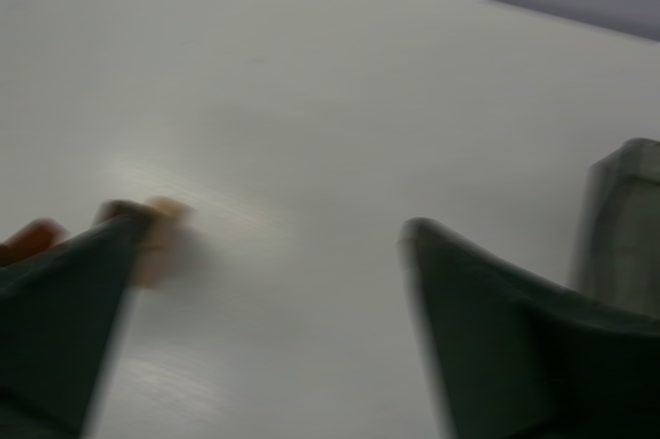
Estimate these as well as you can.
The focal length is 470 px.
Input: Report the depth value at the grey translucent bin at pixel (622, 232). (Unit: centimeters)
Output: 40.0
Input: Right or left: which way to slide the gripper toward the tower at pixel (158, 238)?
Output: left
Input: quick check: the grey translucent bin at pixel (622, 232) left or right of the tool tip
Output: right
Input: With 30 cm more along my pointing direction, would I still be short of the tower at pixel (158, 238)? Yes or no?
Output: no
